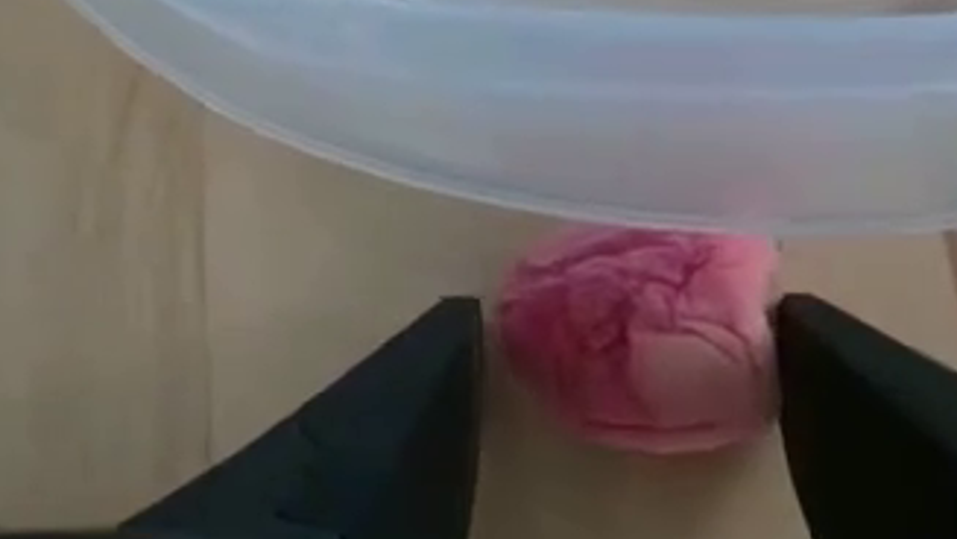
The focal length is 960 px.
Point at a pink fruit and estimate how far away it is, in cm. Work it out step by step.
Pixel: (639, 332)
Edge pixels: (498, 337), (770, 342)
Size in the image = √((770 − 498)² + (342 − 337)²) = 272 px
Physical size ≈ 3.0 cm
Depth = focal length × physical size ÷ size in the image = 960 × 3.0 ÷ 272 = 10.6 cm
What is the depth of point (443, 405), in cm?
8.2
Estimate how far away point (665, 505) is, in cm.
10.9
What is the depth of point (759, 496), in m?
0.109
